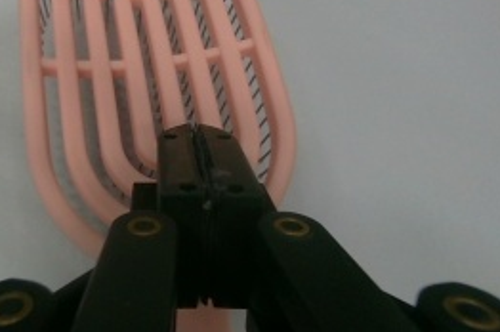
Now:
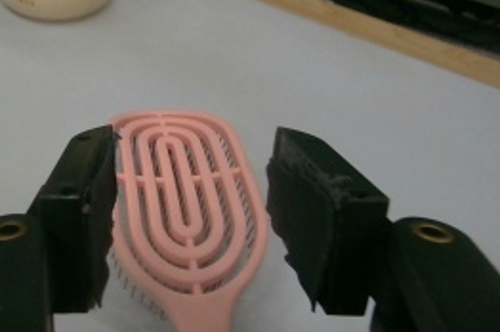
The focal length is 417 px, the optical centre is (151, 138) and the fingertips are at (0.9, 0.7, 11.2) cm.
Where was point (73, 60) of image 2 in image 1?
out of view
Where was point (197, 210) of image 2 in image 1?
[179, 113]
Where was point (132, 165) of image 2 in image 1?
[71, 41]
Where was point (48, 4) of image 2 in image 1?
out of view
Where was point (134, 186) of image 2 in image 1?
[73, 78]
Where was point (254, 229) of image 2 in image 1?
[272, 137]
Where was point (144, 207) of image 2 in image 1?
[90, 113]
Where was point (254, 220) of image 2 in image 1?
[272, 123]
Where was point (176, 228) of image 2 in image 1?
[143, 145]
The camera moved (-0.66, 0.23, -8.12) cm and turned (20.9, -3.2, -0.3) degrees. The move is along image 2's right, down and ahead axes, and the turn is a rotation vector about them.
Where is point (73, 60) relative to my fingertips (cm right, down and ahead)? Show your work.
In image 1: out of view, so can't triangulate
Depth ≈ 31.9 cm
Right of the camera = (x - centre x) * depth / focal length = (73 - 151) * 31.9 / 417 = -6.0 cm
Down from the camera = (y - centre y) * depth / focal length = (60 - 138) * 31.9 / 417 = -6.0 cm
Offset = (right, down, depth) - fingertips = (-6.0, -6.0, 31.9) - (0.9, 0.7, 11.2) = (-6.9, -6.7, 20.7) cm
If I closed now, would that point be between the fingertips? no
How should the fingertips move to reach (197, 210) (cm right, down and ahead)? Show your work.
In image 1: (179, 113)
Lens distortion: small
With the camera's turn undone = (179, 113) rotated by (-20.9, 3.2, 0.3) degrees = (204, 270)
Shift in y = 270 - 210 = 60 px
Pixels from centre = 270 - 138 = 132 px
Depth = (focal length * move down - pixels from centre * move ahead) / shift = (417 * 0.23 - 132 * (-8.12)) / 60 = (95.91 - (-1071.84)) / 60 = 1167.75 / 60 = 19.5 cm
Right of the camera = (x - centre x) * depth / focal length = (197 - 151) * 19.5 / 417 = 2.2 cm
Down from the camera = (y - centre y) * depth / focal length = (210 - 138) * 19.5 / 417 = 3.4 cm
Offset = (right, down, depth) - fingertips = (2.2, 3.4, 19.5) - (0.9, 0.7, 11.2) = (1.3, 2.7, 8.3) cm
If I closed now, would that point be between the fingertips? no
